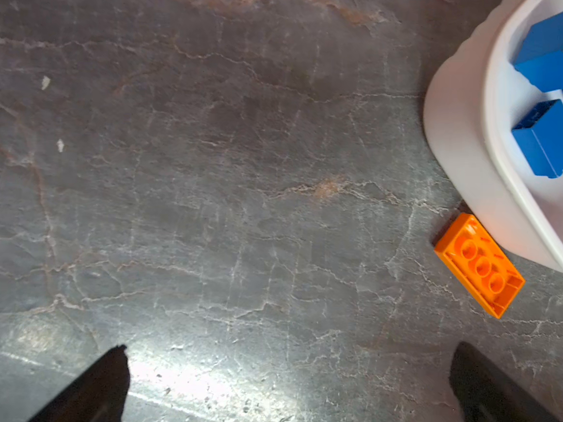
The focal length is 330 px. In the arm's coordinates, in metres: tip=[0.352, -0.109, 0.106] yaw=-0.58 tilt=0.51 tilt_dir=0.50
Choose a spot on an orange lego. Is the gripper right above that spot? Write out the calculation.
Orange lego: pixel (470, 252)
Where the gripper would land: (243, 268)
Error right in the image: about 0.148 m
Error up in the image: about 0.001 m
Image right, in the arm's axes = (cos(yaw), sin(yaw)) = (cos(-0.58), sin(-0.58)) = (0.836, -0.548)
Image up, in the arm's axes = (-sin(yaw), cos(yaw)) = (0.548, 0.836)
Move = error right * image right + error up * image up = 0.148 * (0.836, -0.548) + 0.001 * (0.548, 0.836) = (0.124, -0.080) m
New position = tip + move = (0.352, -0.109) + (0.124, -0.080) = (0.476, -0.189) m
Length of the move = sqrt(0.124^2 + (-0.080)^2) = 0.148 m
Lined up (within 0.02 m)? 0.148 >= 0.02, so no
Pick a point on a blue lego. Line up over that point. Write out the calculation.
Blue lego: pixel (547, 137)
Where the gripper would land: (243, 268)
Error right in the image: about 0.200 m
Error up in the image: about 0.072 m
Image right, in the arm's axes = (cos(yaw), sin(yaw)) = (cos(-0.58), sin(-0.58)) = (0.836, -0.548)
Image up, in the arm's axes = (-sin(yaw), cos(yaw)) = (0.548, 0.836)
Move = error right * image right + error up * image up = 0.200 * (0.836, -0.548) + 0.072 * (0.548, 0.836) = (0.207, -0.049) m
New position = tip + move = (0.352, -0.109) + (0.207, -0.049) = (0.559, -0.158) m
Length of the move = sqrt(0.207^2 + (-0.049)^2) = 0.213 m
Lined up before the move (within 0.02 m)? 0.213 >= 0.02, so no
